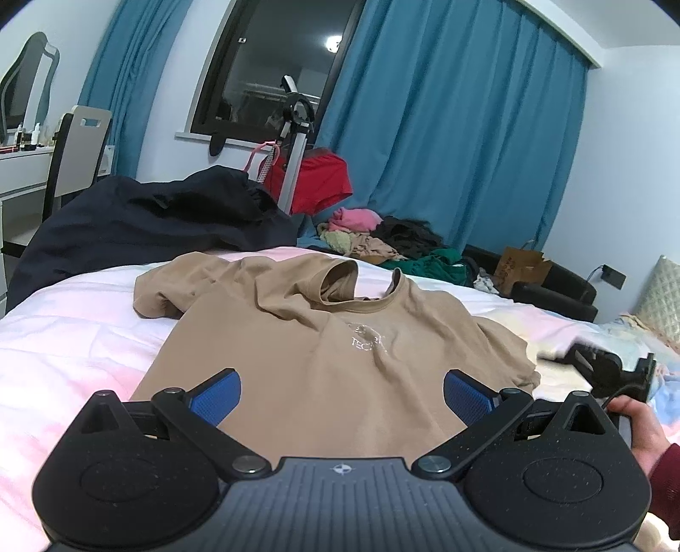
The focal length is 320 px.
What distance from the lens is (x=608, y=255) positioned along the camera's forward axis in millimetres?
1318

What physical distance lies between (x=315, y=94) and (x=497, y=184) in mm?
1165

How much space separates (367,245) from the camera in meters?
1.252

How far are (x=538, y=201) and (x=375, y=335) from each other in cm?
191.6

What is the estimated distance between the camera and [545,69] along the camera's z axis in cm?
131.8

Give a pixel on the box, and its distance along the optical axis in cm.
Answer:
(524, 266), 152.0 cm

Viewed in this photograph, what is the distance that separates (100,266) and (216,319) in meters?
0.236

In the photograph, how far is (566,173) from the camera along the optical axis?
5.405 ft

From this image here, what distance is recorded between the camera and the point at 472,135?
4.624 ft

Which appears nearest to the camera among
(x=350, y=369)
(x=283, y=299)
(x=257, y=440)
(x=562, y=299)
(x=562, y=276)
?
(x=257, y=440)

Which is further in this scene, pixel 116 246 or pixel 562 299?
pixel 562 299

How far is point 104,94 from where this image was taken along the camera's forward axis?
1.186 meters

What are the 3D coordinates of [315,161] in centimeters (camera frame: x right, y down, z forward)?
(-9.3, -51.2, 115.2)

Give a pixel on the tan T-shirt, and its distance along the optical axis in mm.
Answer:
[340,340], 358 mm

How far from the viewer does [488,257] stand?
1.658 meters

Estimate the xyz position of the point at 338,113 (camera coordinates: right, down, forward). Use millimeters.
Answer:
(-4, -838, 1299)

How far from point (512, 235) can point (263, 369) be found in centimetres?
190.1

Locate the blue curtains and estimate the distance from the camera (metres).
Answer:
[447, 128], 1.383 metres

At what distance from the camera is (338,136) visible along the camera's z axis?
1.370 m

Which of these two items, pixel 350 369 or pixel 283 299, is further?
pixel 283 299

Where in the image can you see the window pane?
(271, 84)
